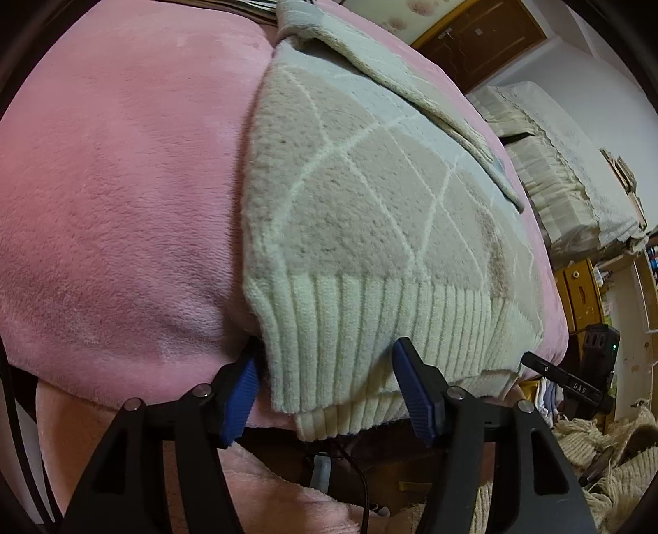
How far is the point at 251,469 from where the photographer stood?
4.72 inches

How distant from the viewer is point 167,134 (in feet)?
0.238

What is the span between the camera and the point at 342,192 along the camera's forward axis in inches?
4.11

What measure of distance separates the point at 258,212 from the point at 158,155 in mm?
47

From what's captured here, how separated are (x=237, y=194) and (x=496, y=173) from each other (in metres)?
0.404

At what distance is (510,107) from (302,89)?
202.6 cm

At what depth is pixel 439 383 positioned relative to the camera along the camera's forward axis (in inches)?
3.02

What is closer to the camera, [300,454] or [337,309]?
[337,309]

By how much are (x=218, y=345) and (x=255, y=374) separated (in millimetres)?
18

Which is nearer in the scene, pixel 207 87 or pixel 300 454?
pixel 207 87

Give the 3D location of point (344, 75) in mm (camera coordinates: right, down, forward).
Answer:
(14, -176, 165)

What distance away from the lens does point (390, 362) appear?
0.110 metres

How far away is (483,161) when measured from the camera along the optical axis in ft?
0.946

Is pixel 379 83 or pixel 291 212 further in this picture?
pixel 379 83

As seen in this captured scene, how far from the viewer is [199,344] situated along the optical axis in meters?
0.075

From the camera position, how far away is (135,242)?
2.48 inches

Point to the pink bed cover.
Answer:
(115, 197)

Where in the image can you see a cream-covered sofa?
(568,164)

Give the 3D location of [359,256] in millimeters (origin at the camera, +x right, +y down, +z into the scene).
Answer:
(12, -9, 101)
